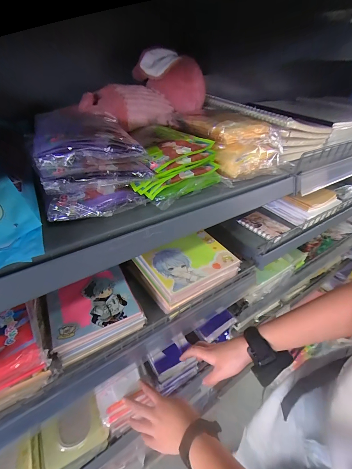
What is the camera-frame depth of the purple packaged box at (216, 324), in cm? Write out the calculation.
Edge pixels: (199, 339), (232, 314)
Real span across the line of sight ~ 10.4 cm
Apparent span = sqrt((232 - 199)**2 + (339 - 314)**2) = 41 px
Focal length ~ 230 px
Depth = focal length * real span / apparent span = 230 * 10.4 / 41 = 58.3 cm
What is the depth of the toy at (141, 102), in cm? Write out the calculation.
Edge pixels: (79, 109), (199, 65)
Real span across the line of sight ~ 22.8 cm
Apparent span = sqrt((199 - 79)**2 + (109 - 65)**2) = 128 px
Depth = focal length * real span / apparent span = 230 * 22.8 / 128 = 41.0 cm
